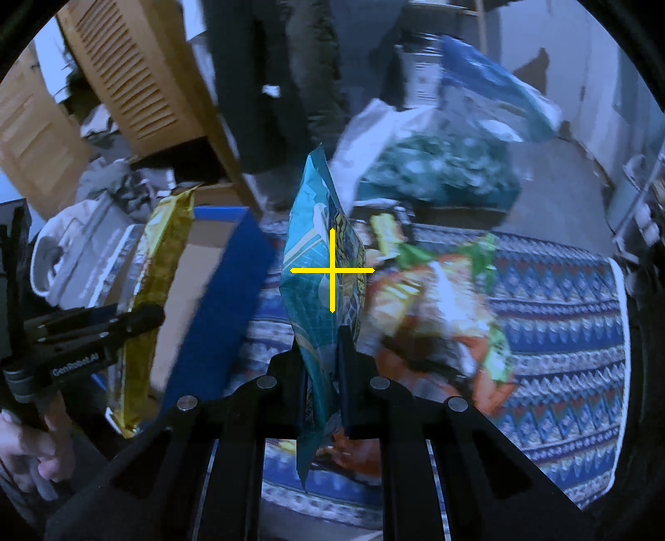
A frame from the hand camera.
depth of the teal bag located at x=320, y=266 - 0.10 m
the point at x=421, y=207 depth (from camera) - 0.47 m
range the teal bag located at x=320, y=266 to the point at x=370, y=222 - 0.26 m
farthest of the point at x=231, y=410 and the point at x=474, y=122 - The point at x=474, y=122
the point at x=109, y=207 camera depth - 0.52 m
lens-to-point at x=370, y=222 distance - 0.35 m
